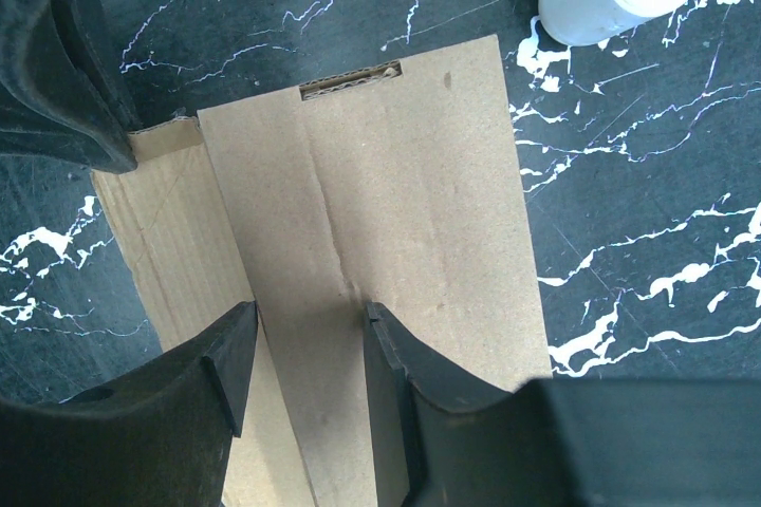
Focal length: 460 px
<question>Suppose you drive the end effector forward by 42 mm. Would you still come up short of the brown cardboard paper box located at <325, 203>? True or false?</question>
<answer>False</answer>
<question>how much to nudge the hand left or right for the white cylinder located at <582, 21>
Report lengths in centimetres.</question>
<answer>Right 9 cm</answer>
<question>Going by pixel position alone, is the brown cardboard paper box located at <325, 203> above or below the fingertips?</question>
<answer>Above</answer>
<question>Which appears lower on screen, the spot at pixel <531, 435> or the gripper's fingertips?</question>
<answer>The spot at pixel <531, 435></answer>
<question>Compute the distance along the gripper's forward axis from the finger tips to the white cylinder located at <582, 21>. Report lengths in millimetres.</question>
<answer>About 76 mm</answer>
